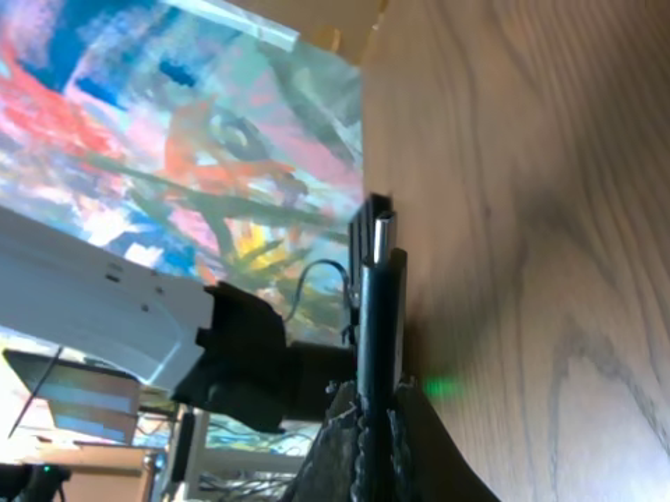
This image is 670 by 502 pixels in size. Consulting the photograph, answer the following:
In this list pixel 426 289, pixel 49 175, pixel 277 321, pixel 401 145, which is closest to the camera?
pixel 277 321

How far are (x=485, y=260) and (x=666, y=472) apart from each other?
16.5 cm

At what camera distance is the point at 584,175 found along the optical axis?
24.2 cm

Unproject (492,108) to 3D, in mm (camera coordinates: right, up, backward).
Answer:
(124, 113, -347)

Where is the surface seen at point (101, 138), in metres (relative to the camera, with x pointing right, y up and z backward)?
(-0.474, 0.229, -0.952)

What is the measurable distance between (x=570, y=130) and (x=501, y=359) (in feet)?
0.472

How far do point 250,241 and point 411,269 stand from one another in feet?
2.868

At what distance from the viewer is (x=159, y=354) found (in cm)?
30.1

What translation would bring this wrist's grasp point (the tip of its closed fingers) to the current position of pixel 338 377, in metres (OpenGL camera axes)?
(-0.003, -0.065, -0.264)

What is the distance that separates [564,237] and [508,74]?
15.8 cm

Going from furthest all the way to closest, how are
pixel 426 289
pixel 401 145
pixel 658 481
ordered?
1. pixel 401 145
2. pixel 426 289
3. pixel 658 481

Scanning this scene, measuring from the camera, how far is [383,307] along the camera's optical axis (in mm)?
82

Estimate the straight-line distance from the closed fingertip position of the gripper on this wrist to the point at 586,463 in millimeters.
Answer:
164

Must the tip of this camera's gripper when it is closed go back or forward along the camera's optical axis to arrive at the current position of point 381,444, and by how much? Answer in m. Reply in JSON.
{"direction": "back", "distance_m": 0.024}

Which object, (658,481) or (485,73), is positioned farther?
(485,73)

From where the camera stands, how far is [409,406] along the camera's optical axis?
0.254 feet

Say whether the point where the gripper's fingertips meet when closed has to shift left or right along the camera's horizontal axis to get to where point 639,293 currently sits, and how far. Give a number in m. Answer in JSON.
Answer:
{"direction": "right", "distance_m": 0.131}

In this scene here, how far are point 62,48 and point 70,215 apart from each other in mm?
486

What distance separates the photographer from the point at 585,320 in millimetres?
218

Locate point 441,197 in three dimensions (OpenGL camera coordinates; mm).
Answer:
(93, 47, -387)

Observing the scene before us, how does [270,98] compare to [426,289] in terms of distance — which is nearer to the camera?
[426,289]

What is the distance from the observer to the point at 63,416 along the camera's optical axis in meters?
2.154

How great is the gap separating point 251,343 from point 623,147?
0.263 metres

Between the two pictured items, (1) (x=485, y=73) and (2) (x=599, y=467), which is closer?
(2) (x=599, y=467)

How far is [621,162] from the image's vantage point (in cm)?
22.0

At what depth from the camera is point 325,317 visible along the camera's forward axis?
148.9 centimetres

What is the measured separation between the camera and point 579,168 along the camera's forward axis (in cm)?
24.7
